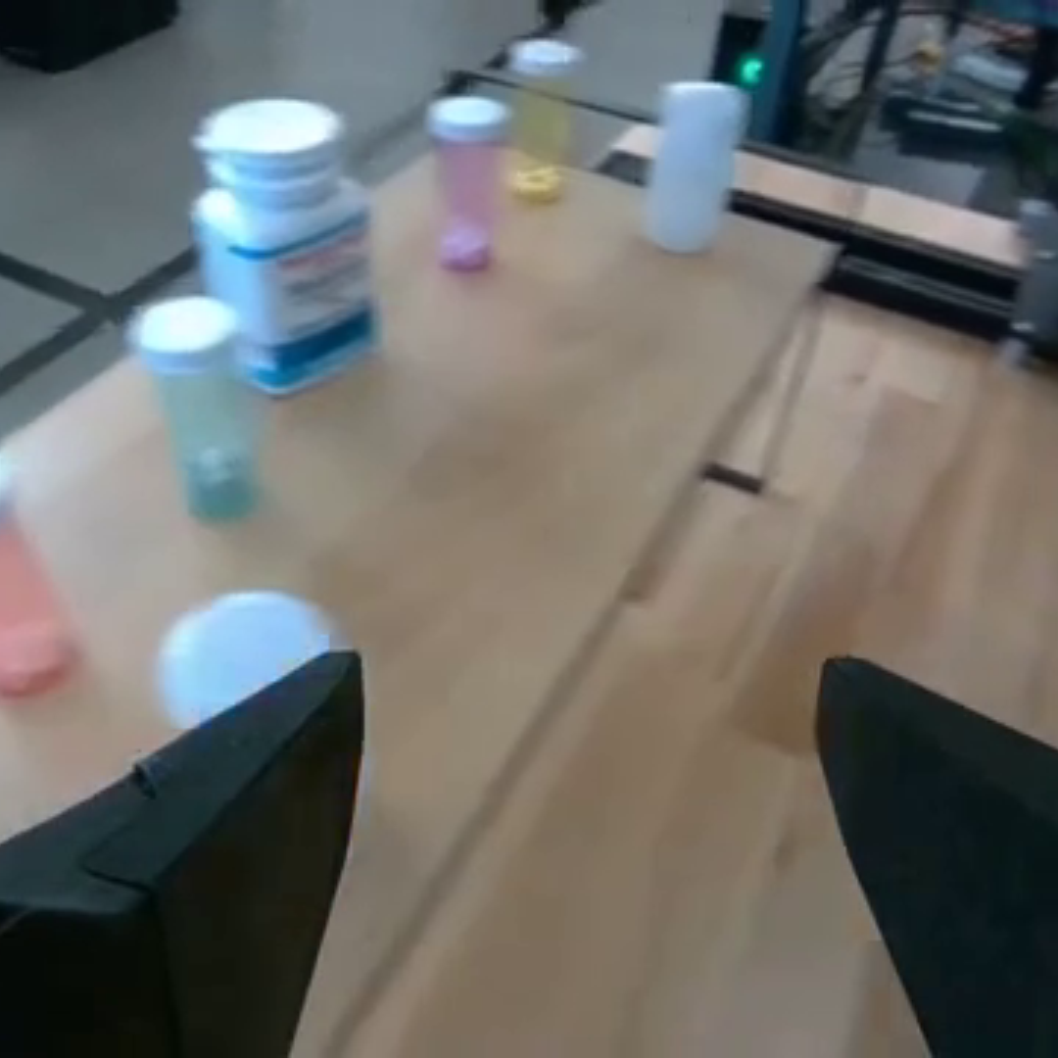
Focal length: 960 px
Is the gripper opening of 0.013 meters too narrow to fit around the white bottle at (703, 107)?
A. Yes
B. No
A
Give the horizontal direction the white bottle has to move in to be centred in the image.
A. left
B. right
A
